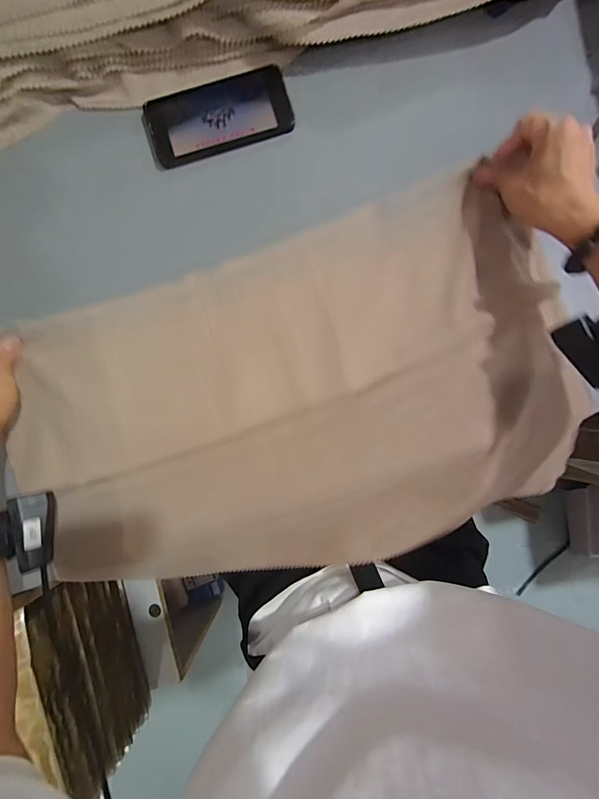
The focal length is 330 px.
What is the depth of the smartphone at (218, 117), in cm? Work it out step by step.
Opposite edges: (146, 138), (288, 95)
Physical size parallel to the image plane: about 17.4 cm
Apparent size = sqrt((288 - 146)^2 + (138 - 95)^2) = 148 px
Distance from the camera = focal length * physical size / apparent size = 330 * 17.4 / 148 = 38.8 cm
